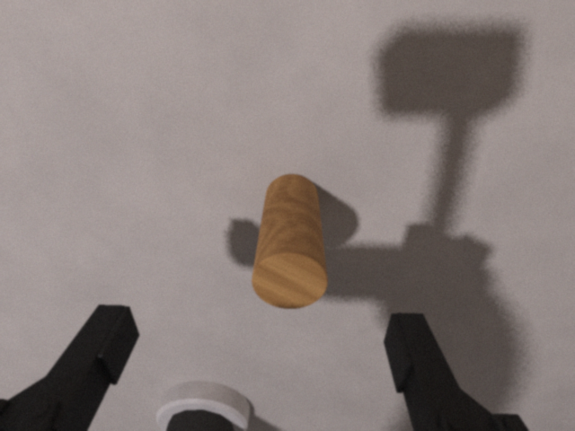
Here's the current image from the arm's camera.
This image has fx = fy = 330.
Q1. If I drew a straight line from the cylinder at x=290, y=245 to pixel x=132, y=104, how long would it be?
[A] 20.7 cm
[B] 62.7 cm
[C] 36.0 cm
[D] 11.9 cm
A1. D

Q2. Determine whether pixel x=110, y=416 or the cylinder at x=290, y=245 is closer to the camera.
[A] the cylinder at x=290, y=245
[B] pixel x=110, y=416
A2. A

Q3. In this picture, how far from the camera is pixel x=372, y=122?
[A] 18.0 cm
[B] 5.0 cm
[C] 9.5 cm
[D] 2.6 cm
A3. A

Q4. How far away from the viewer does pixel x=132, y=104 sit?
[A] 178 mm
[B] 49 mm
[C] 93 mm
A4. A

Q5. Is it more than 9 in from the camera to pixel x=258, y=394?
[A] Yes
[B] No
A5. A

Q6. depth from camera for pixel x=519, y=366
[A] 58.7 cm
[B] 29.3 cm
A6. B

